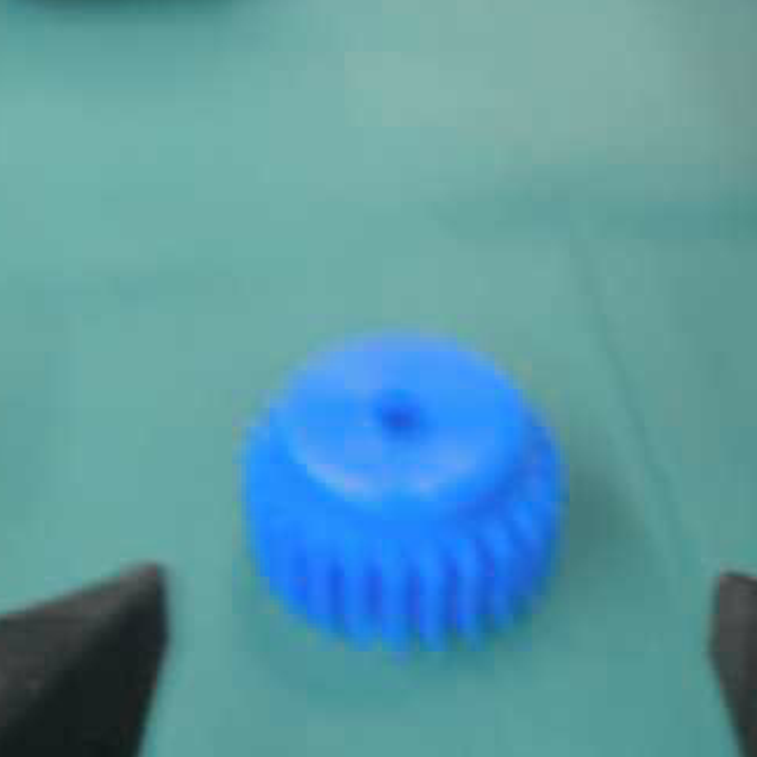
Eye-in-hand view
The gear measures 3.1 inches across.
